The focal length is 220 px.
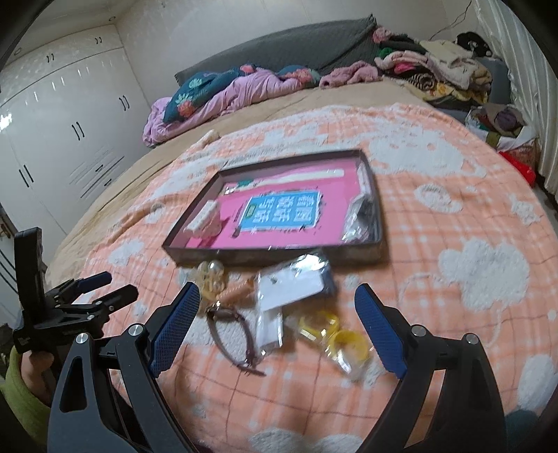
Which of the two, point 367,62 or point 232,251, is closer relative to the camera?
point 232,251

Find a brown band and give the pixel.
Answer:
[230, 331]

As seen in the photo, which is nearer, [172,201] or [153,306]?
[153,306]

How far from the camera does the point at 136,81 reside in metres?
1.91

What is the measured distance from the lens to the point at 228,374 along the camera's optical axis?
18.0 centimetres

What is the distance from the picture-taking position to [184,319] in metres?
0.09

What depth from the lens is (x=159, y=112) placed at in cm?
143.9

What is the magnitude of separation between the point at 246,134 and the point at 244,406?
0.78 metres

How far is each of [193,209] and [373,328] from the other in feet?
1.18

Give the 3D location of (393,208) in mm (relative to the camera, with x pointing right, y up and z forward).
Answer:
(159, 28, 263)

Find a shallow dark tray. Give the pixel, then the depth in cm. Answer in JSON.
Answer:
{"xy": [279, 253], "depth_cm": 23.4}

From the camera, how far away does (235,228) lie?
1.098 feet

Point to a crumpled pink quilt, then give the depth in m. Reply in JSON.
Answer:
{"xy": [223, 98], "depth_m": 1.323}

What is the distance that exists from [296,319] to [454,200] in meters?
0.28

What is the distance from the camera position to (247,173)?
0.44 meters

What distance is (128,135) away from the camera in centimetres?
200.2

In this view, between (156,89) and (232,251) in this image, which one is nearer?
(232,251)

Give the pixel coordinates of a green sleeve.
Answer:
(21, 383)

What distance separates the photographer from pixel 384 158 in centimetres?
36.7

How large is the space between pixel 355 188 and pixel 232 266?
0.22m

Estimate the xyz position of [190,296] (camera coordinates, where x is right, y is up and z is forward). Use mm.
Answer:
(-46, -36, 102)
